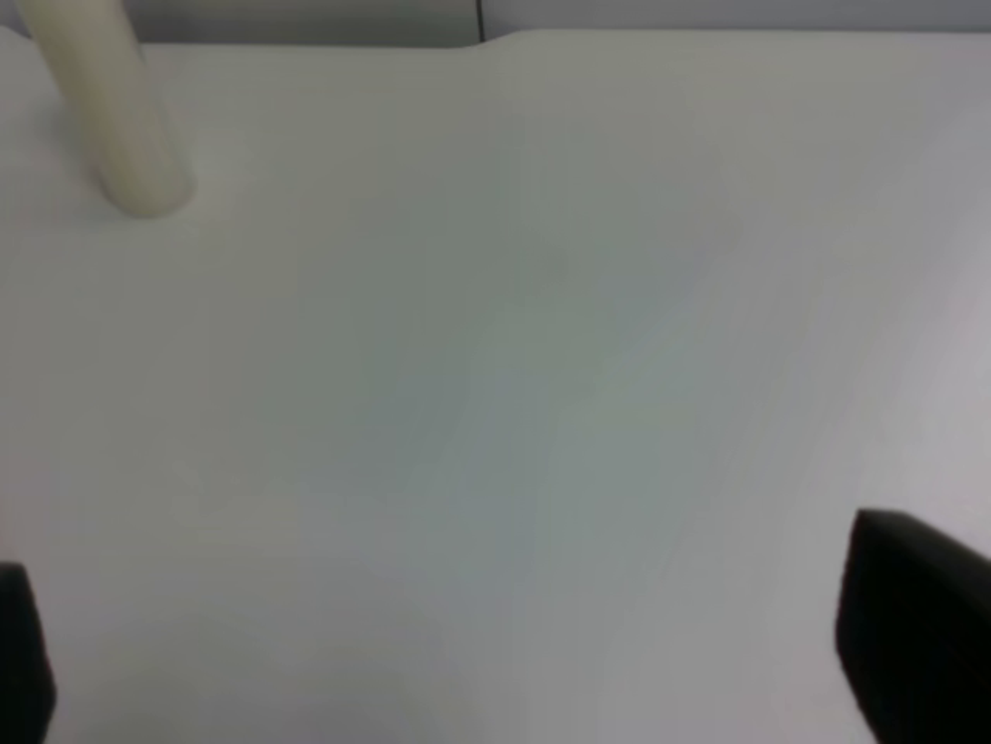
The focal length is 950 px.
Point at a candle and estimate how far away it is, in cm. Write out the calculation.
Position in the image: (107, 107)
Edges: (73, 115), (149, 80)
Size in the image = sqrt((149 - 73)^2 + (115 - 80)^2) = 84 px
True size: about 3.6 cm
Distance = focal length * true size / size in the image = 950 * 3.6 / 84 = 40.7 cm
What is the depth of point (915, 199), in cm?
45.5
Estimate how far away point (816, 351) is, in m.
0.40
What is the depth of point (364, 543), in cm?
35.2
